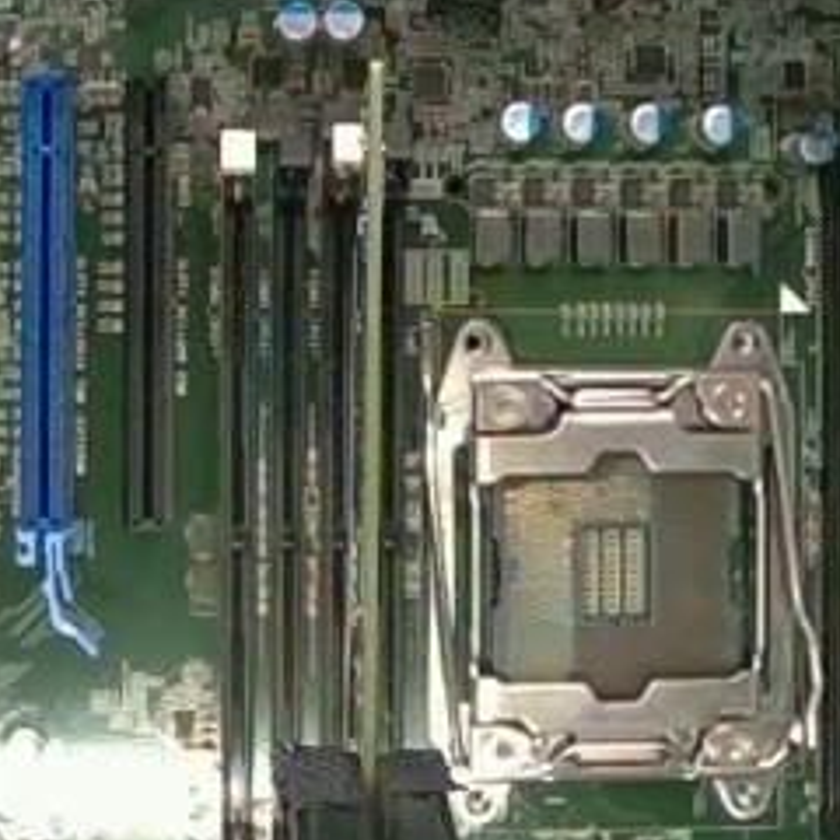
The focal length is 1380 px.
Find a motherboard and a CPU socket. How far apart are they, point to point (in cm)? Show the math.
Motherboard: at (117, 348), depth ≈ 28.2 cm
CPU socket: at (624, 631), depth ≈ 28.2 cm
Gap across the image ≈ 11.9 cm
Depth gap = 28.2 - 28.2 = 0.0 cm
Straight-line distance = √(gap across the image² + depth gap²) = √(11.9² + 0.0²) = 11.9 cm
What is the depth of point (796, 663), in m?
0.283
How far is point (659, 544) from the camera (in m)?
0.283
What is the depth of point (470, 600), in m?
0.281
